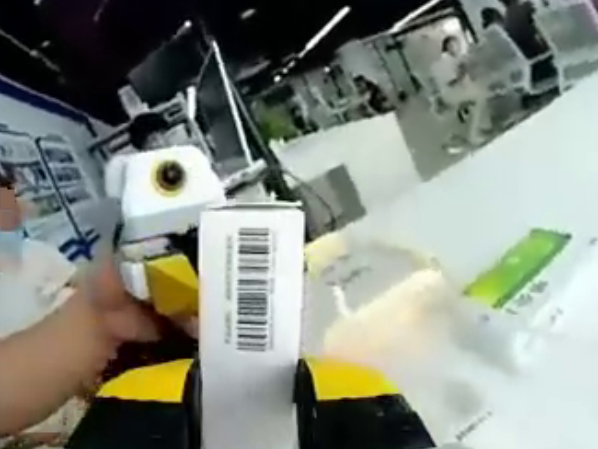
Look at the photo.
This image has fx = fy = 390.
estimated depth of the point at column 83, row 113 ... 430.2 cm
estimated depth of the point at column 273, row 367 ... 11.1 cm
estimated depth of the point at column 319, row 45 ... 469.9 cm
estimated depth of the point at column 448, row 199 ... 53.4 cm
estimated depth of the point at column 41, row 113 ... 293.1 cm
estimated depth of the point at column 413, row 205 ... 58.5 cm
